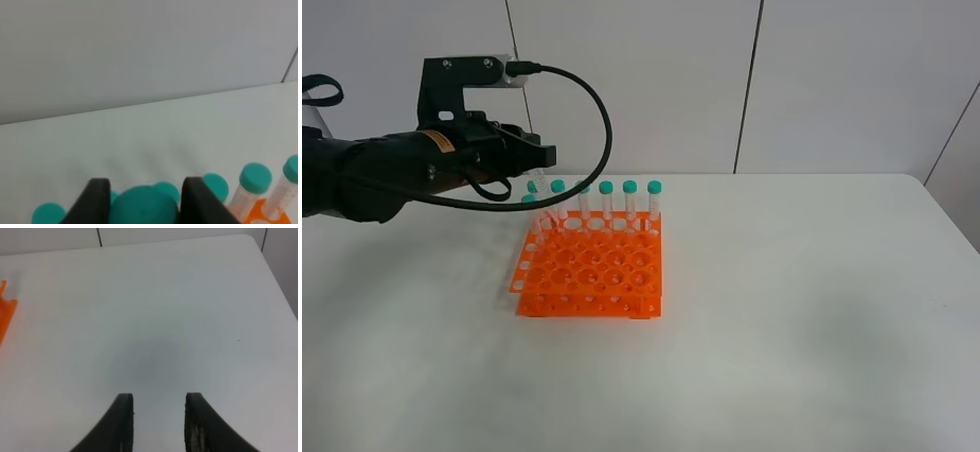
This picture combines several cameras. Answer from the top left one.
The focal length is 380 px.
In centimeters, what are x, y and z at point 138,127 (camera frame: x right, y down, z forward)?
(-1.1, 1.6, 39.9)

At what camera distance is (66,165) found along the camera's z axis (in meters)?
0.352

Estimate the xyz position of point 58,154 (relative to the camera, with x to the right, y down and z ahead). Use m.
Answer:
(-0.085, 0.040, 0.360)

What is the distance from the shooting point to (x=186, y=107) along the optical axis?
0.430 m

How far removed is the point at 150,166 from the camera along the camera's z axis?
0.366 meters

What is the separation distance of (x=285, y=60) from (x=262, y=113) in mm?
66

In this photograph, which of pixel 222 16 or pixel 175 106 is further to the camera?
pixel 175 106

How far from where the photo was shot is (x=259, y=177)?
24.8 centimetres

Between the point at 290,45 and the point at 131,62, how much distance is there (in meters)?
0.183

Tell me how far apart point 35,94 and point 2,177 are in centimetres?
8.3

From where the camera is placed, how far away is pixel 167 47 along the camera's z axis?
36.9cm

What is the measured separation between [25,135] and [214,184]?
0.678 ft

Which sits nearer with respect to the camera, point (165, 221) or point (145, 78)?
point (165, 221)

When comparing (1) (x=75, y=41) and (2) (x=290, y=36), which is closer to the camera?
(1) (x=75, y=41)

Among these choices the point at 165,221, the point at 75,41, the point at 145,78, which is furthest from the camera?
the point at 145,78

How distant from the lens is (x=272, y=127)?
42.6cm

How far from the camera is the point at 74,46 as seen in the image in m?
0.337

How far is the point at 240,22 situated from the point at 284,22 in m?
0.054

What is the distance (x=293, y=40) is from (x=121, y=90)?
0.195 meters

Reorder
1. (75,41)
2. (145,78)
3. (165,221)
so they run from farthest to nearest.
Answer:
(145,78), (75,41), (165,221)

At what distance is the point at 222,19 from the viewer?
36.6 cm

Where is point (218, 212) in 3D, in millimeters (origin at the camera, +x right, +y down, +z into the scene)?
(17, 26, 98)

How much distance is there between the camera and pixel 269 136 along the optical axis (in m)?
0.415
